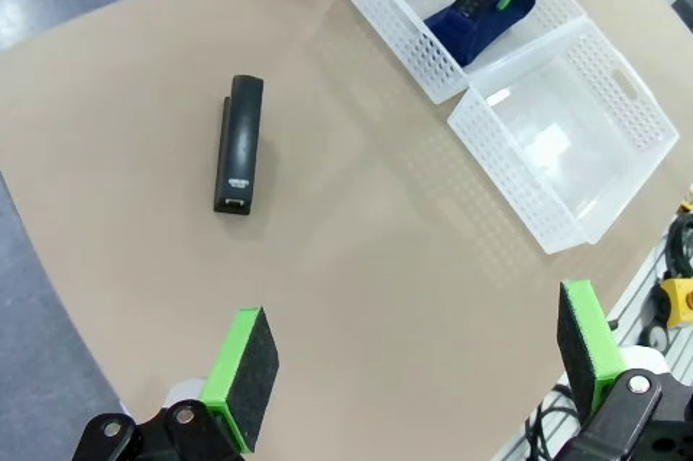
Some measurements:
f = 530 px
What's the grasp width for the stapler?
3.1 centimeters

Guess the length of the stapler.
12.0 centimeters

